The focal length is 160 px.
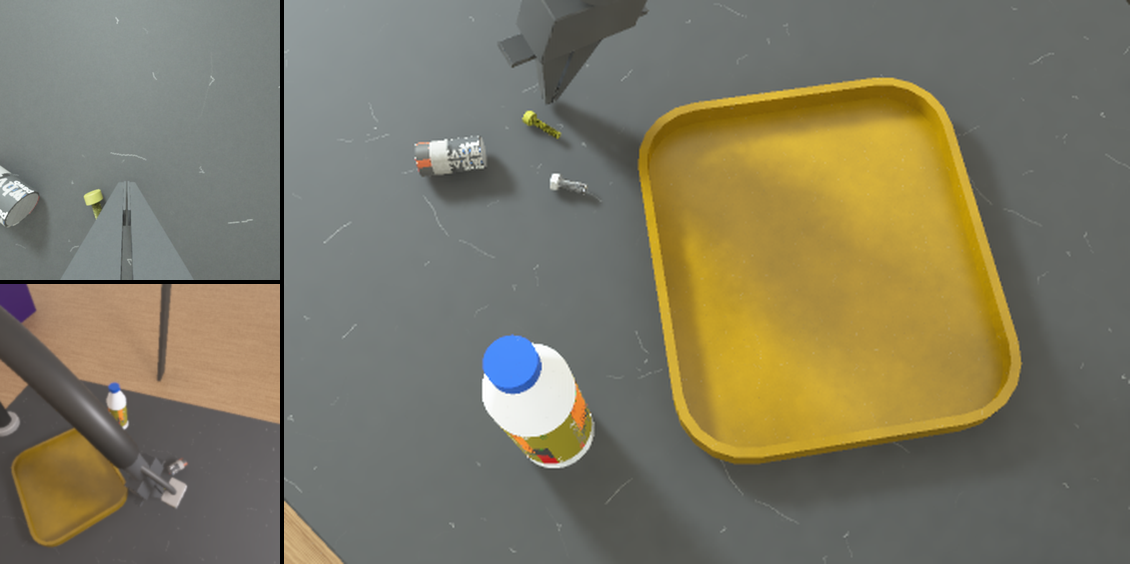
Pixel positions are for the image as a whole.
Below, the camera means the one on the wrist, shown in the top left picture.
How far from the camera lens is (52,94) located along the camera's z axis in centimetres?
11.7

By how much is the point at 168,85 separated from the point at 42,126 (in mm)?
95

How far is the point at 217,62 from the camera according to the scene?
10.1 centimetres

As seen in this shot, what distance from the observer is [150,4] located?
10.6 centimetres

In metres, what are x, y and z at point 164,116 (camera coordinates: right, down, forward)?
(0.015, -0.015, 0.105)

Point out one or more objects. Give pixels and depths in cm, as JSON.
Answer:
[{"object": "bolt", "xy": [94, 201], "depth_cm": 10.1}]

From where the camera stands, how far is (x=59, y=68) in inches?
4.59

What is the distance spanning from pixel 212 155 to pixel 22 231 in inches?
5.86

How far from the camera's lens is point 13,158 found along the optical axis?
123mm

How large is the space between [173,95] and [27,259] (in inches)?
6.39

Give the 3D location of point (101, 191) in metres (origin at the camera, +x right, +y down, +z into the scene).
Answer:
(-0.026, 0.036, 0.112)

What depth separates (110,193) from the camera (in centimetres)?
11.1

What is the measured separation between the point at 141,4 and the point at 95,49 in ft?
0.133

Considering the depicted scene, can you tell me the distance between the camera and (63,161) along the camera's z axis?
0.382 ft

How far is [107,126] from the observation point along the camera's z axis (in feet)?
0.365

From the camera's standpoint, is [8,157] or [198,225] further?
[8,157]
